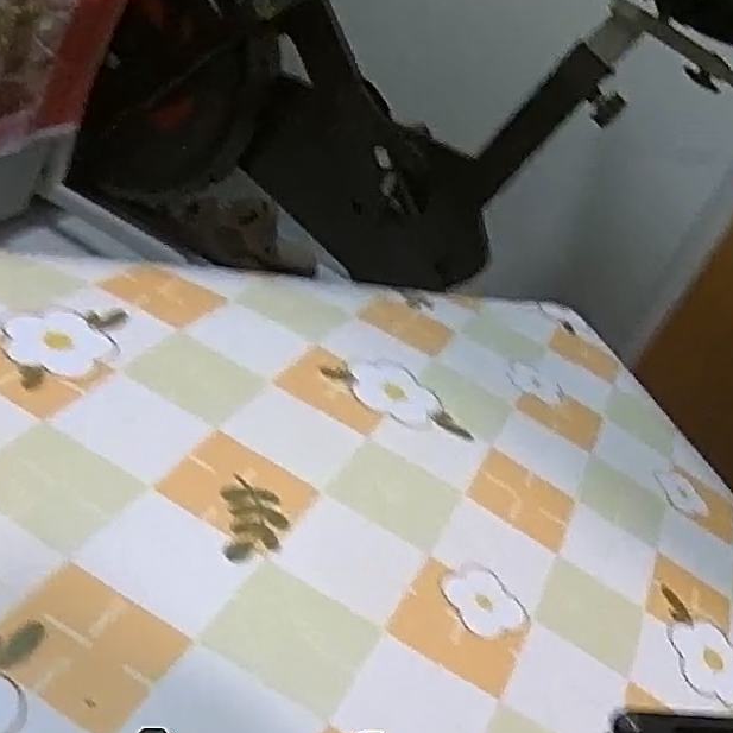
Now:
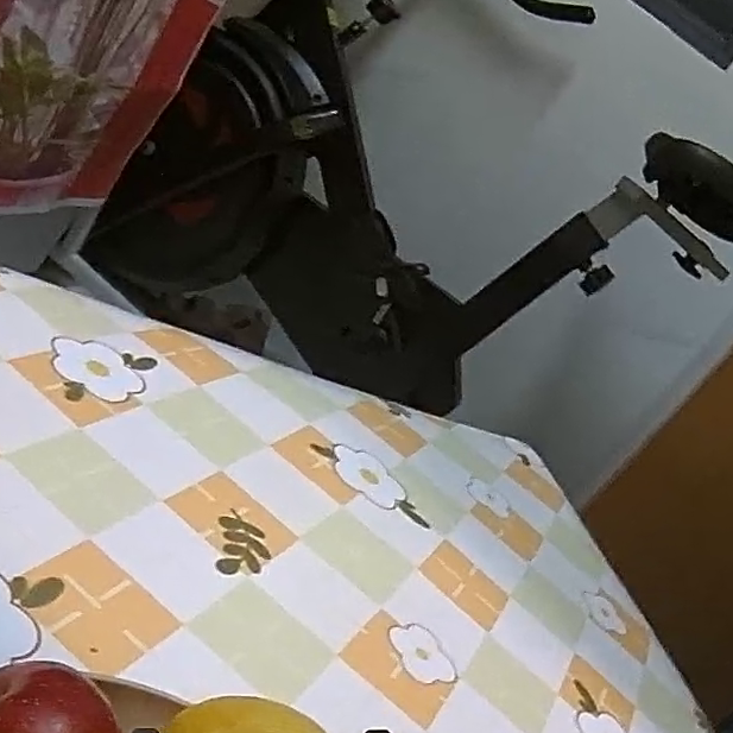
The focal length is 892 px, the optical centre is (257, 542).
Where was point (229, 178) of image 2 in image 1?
[202, 74]
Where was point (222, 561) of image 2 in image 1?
[231, 546]
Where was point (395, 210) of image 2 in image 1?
[379, 75]
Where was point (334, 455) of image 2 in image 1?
[350, 376]
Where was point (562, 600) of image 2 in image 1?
[635, 489]
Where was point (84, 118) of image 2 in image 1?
[33, 47]
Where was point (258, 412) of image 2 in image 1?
[254, 346]
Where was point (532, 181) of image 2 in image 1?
[521, 16]
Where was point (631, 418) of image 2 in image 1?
[672, 246]
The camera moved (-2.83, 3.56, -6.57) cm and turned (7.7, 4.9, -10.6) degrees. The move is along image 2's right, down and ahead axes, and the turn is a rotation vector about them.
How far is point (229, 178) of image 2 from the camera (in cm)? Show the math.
Same point in image 1: (202, 74)
Lens distortion: too large to triangulate
Estimated depth: about 136.0 cm
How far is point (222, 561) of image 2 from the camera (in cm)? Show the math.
Same point in image 1: (231, 546)
Lens distortion: small
Without the rotation = (231, 546) rotated by (-7.7, -4.9, 10.6) degrees = (143, 654)
Shift in y = 654 - 561 = 93 px
Pixels from centre = 654 - 542 = 112 px
Depth = (focal length * move down - pixels from centre * move ahead) / shift = (892 * 3.56 - 112 * (-6.57)) / 93 = (3175.52 - (-735.84)) / 93 = 3911.36 / 93 = 42.1 cm
